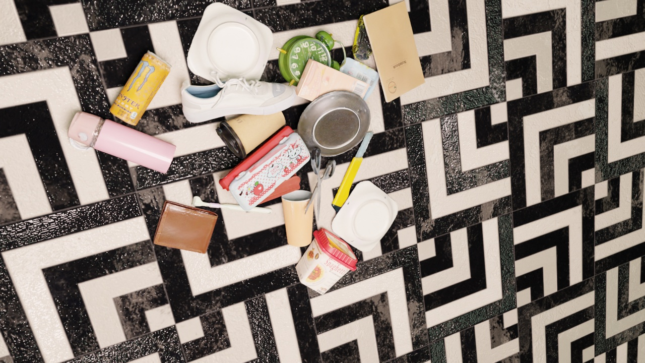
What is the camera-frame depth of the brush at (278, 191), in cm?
106.9
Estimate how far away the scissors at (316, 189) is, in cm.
109.3
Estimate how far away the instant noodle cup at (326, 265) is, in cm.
114.6
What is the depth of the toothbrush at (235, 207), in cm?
107.7
